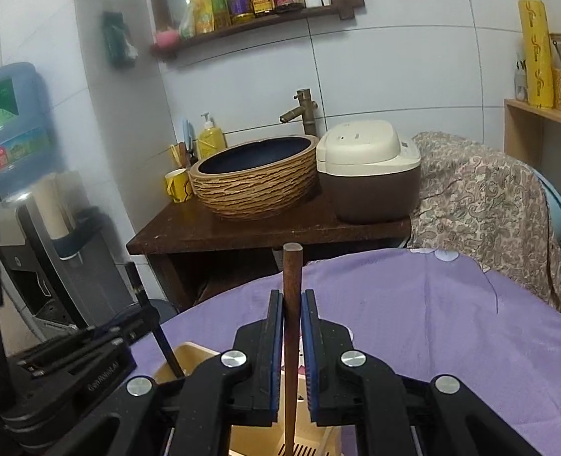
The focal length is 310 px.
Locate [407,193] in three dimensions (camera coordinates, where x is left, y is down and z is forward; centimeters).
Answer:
(-26.8, -7.2, 60.6)

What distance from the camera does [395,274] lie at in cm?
45.8

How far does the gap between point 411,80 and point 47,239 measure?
124.0 cm

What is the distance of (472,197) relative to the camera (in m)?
0.569

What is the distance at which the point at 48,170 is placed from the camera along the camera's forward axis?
29.11 inches

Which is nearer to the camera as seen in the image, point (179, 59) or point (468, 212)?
point (468, 212)

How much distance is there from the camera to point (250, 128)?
1.073 meters

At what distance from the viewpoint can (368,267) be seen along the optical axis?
1.604 ft

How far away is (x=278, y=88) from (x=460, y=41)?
2.221 feet

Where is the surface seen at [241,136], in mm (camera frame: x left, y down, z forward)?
(147, -339, 1093)

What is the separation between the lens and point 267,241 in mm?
726

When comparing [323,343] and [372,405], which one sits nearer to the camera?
[372,405]

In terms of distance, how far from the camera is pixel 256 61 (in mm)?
949

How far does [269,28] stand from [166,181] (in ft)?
2.158

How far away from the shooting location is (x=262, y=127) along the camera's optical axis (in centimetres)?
106.4

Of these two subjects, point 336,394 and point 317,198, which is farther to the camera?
point 317,198

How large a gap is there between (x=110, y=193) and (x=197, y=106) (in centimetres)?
46.8
